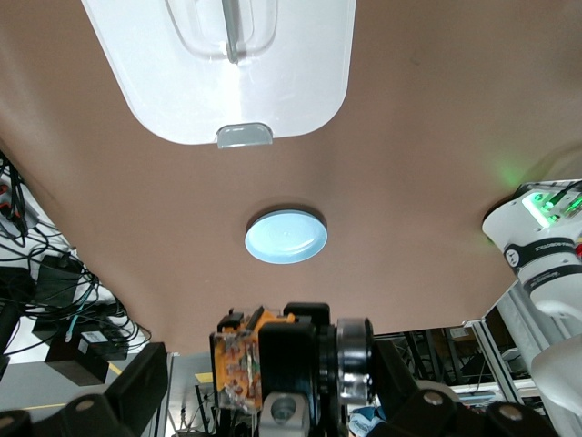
[request] Camera-to-spot at pixel column 558, row 313 range in metres? Roughly is fine.
[reply] 0.64 metres.
[request] Camera-to-spot at pixel column 377, row 245 range in metres? Roughly is fine.
[reply] 0.88 metres.
[request] Camera-to-spot at pixel column 215, row 307 range in metres? Roughly is fine.
[reply] 1.06 metres.
[request] Camera-to-spot at pixel column 94, row 332 range in metres? Roughly is fine.
[reply] 1.06 metres.
[request] Camera-to-spot at pixel column 458, row 302 range in metres? Roughly is fine.
[reply] 1.17 metres.
[request] Camera-to-spot at pixel column 76, row 315 range in metres? Roughly is fine.
[reply] 0.96 metres.
